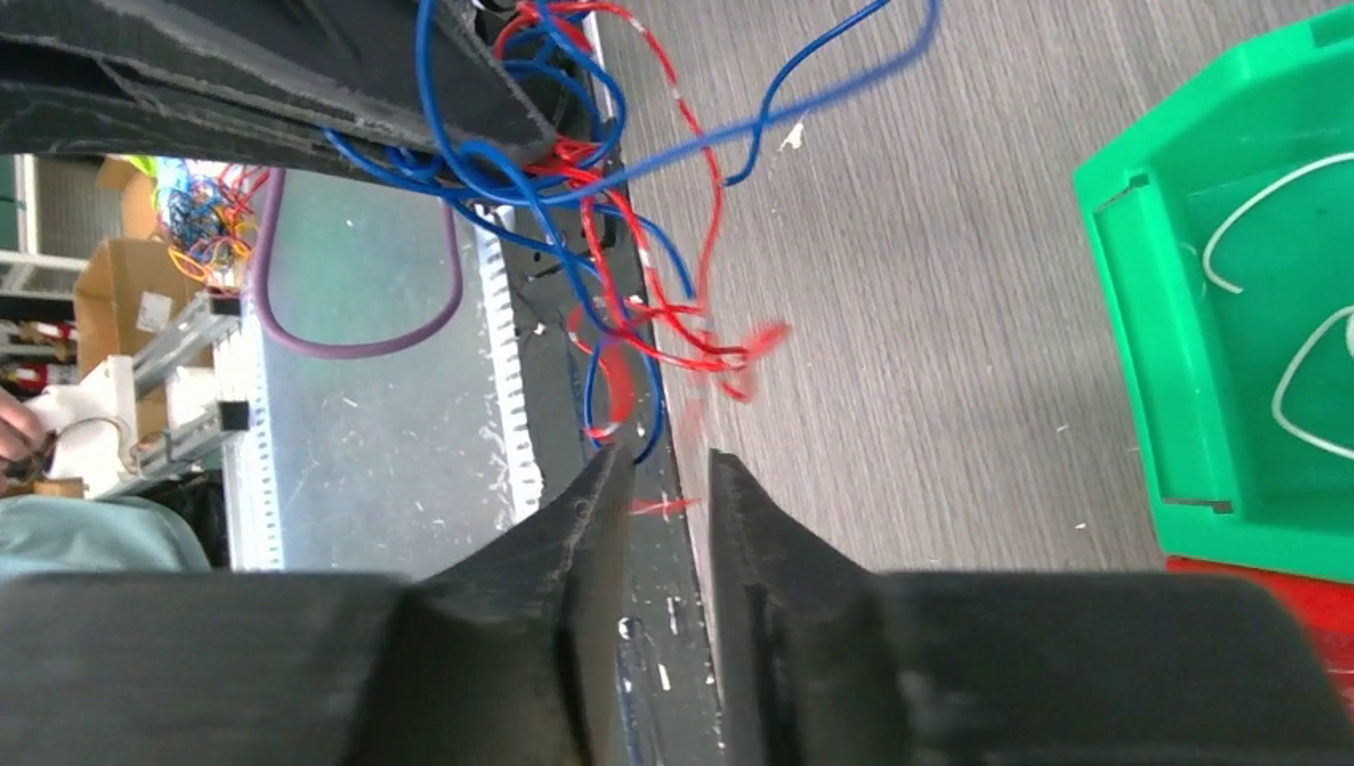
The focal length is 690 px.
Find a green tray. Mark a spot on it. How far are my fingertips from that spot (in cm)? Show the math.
Where the fingertips would meet: at (666, 463), depth ≈ 14.9 cm
Green tray: at (1247, 490), depth ≈ 18.1 cm
Forward = object depth − fingertip depth = 18.1 − 14.9 = 3.2 cm
Right of the fingertips ≈ 15.3 cm
Down from the fingertips ≈ 1.1 cm
Straight-line distance = √(forward² + right² + down²) = √(3.2² + 15.3² + 1.1²) = 15.7 cm
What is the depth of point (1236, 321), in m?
0.21
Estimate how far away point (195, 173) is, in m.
0.64
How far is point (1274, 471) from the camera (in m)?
0.20
